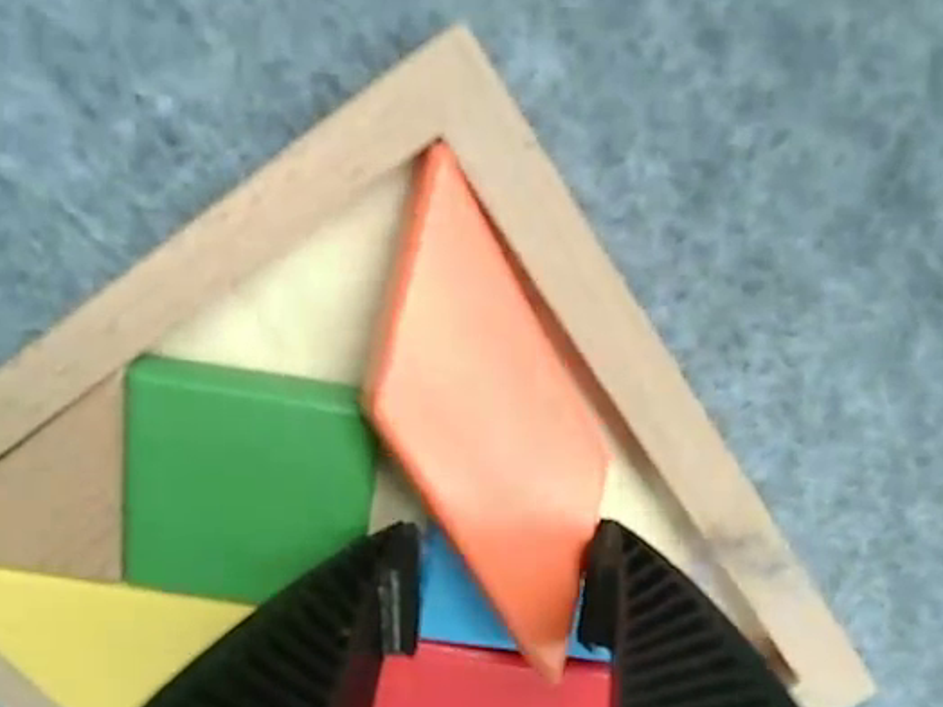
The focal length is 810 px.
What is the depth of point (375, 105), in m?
0.099
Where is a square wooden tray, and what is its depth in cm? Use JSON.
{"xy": [623, 342], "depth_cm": 11.0}
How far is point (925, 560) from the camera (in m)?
0.133
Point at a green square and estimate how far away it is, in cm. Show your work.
Position in the image: (242, 479)
Endpoints: (123, 468), (369, 504)
Span in the image = √((369 - 123)² + (504 - 468)²) = 249 px
Real span ≈ 3.5 cm
Depth = focal length · real span / span in the image = 810 · 3.5 / 249 = 11.4 cm
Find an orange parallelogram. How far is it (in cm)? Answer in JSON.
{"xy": [477, 414], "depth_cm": 10.8}
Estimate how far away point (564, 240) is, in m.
0.105
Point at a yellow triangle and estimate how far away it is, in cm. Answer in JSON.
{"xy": [72, 632], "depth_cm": 12.5}
